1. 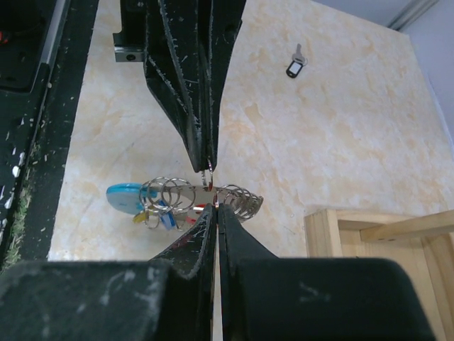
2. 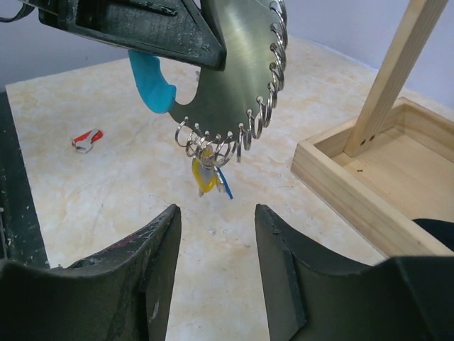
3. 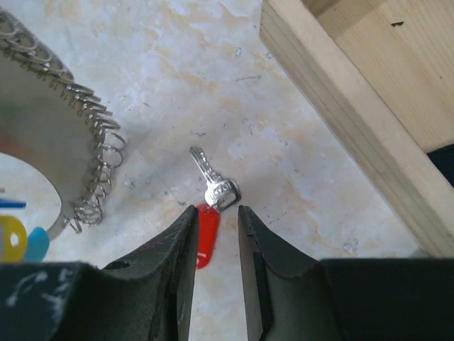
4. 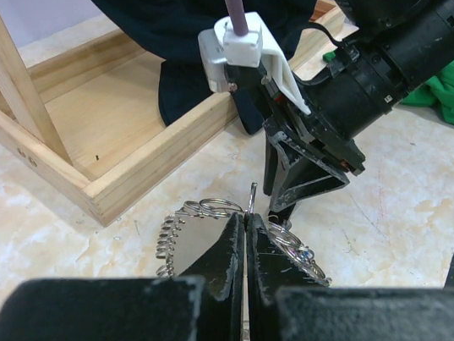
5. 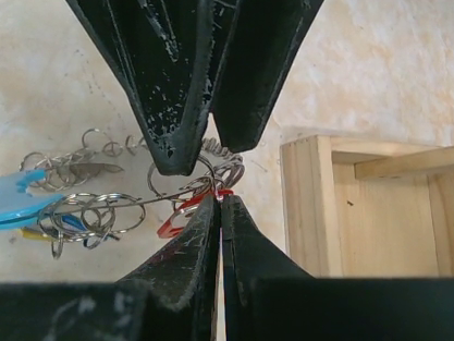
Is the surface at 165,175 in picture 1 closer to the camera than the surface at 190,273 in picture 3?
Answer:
no
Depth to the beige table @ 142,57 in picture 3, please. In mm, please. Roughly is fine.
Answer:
about 214 millimetres
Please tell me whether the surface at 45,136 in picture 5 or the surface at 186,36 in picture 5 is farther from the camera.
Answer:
the surface at 45,136 in picture 5
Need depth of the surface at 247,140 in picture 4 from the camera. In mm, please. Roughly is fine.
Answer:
about 434 millimetres
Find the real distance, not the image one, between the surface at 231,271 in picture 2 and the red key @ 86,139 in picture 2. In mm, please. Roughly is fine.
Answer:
about 302 millimetres
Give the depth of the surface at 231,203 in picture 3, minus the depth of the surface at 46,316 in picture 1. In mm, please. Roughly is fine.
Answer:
177 millimetres
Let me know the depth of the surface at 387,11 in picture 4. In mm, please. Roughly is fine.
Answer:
about 184 millimetres
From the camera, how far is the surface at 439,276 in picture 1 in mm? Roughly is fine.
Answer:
about 418 millimetres
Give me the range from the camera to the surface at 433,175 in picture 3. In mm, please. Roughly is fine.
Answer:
about 148 millimetres
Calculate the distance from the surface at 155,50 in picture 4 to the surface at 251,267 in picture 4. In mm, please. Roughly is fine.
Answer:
about 391 millimetres
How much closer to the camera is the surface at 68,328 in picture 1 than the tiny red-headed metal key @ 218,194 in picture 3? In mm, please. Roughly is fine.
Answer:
179 millimetres
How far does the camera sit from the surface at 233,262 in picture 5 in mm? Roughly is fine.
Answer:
about 89 millimetres
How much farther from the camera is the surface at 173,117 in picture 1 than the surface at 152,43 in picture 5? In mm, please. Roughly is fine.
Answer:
77 millimetres
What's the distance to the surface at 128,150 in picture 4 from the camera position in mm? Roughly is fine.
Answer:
about 414 millimetres
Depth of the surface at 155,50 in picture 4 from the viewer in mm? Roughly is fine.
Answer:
about 426 millimetres
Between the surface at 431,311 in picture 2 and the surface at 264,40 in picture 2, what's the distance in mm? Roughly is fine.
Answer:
about 144 millimetres
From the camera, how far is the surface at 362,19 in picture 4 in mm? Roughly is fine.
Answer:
about 194 millimetres
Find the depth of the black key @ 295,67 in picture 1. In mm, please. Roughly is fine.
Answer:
about 501 millimetres
